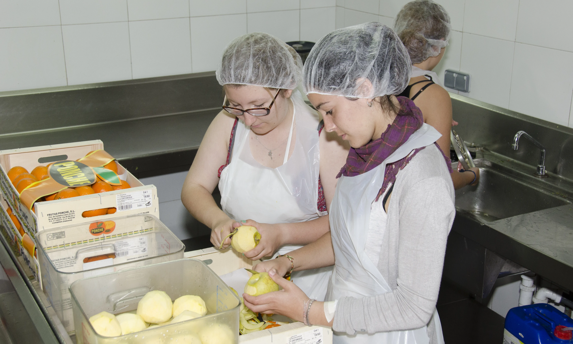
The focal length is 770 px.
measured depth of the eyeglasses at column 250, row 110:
2.19m
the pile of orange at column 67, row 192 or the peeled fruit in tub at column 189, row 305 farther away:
the pile of orange
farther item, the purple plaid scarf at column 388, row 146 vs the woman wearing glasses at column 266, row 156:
the woman wearing glasses
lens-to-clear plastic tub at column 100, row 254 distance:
1.89m
